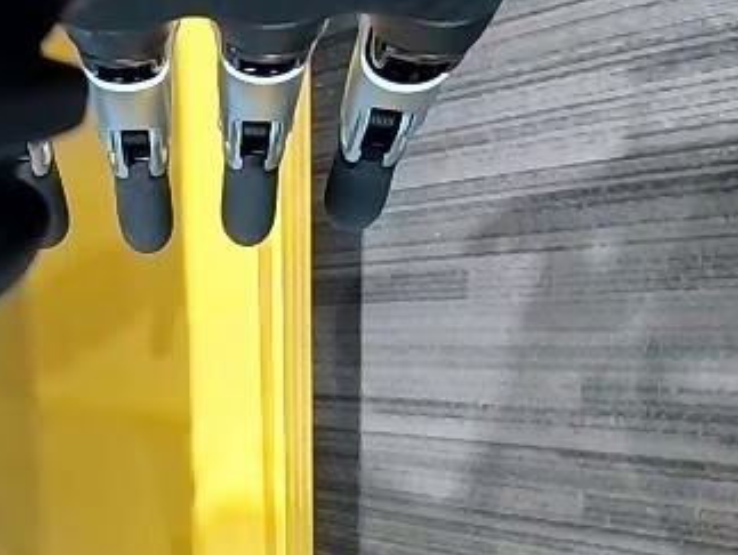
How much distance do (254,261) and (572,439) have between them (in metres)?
0.345

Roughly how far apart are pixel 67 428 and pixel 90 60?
1.816 ft

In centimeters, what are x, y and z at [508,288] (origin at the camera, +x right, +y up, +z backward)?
(11.8, -1.2, -67.9)

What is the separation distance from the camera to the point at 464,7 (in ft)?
0.323

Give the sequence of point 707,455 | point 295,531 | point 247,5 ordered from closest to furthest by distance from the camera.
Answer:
point 247,5 < point 295,531 < point 707,455

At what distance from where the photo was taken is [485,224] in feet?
2.263

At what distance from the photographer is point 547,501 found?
66.1 centimetres

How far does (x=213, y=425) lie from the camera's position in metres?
0.497

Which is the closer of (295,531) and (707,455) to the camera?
(295,531)

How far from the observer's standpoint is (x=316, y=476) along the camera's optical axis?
0.772 meters

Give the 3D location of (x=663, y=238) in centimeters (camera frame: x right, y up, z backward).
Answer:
(22.2, 2.6, -63.1)

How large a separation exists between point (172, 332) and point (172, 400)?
53 millimetres

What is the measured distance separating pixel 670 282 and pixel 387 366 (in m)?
0.248

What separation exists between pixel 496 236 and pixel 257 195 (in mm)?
517

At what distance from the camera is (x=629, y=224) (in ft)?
2.104

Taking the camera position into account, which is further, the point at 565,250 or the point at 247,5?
the point at 565,250

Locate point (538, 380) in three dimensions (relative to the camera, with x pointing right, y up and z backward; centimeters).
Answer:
(14.3, -9.2, -66.8)

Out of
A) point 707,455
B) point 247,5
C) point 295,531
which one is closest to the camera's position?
point 247,5

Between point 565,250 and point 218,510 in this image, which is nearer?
point 218,510

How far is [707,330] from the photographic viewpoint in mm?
618

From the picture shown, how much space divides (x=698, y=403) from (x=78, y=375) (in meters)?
0.501

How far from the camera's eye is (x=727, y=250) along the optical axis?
2.014 ft

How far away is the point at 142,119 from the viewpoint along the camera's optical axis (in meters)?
0.149
